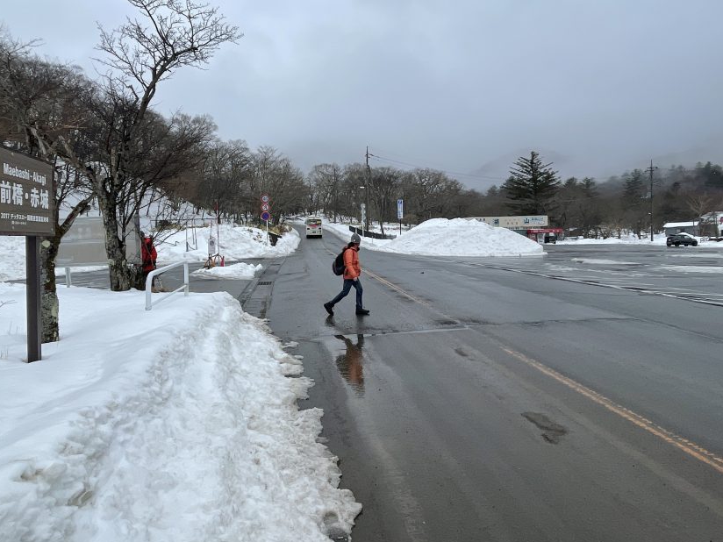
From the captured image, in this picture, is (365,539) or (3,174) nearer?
(365,539)

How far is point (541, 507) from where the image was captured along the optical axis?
12.0ft

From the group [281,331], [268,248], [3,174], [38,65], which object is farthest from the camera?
[268,248]

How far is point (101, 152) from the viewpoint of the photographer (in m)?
13.0

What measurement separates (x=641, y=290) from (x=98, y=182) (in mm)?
14209

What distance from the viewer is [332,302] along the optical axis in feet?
38.4

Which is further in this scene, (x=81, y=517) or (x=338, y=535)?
(x=338, y=535)

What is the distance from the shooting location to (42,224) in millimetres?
4971

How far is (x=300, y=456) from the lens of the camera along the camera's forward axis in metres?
4.43

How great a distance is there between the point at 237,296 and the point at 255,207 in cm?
5708

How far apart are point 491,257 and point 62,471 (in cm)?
3270

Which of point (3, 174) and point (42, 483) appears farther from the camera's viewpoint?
point (3, 174)

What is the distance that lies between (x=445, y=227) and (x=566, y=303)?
30781 millimetres

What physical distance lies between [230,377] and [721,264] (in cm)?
2612

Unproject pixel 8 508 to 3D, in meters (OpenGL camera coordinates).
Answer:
(-1.52, -1.02, -2.28)

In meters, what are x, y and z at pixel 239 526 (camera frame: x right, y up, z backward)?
(-0.74, -1.54, -3.23)

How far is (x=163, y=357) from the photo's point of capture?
5.23 meters

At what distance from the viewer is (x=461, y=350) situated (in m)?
8.05

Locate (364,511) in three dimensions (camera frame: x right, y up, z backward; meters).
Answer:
(0.02, -1.65, -3.67)

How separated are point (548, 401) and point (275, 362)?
3612 mm

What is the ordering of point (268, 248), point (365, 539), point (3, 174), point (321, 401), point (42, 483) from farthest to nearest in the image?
point (268, 248), point (321, 401), point (3, 174), point (365, 539), point (42, 483)

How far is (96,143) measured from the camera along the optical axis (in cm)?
1356

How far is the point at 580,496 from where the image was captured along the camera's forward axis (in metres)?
3.78
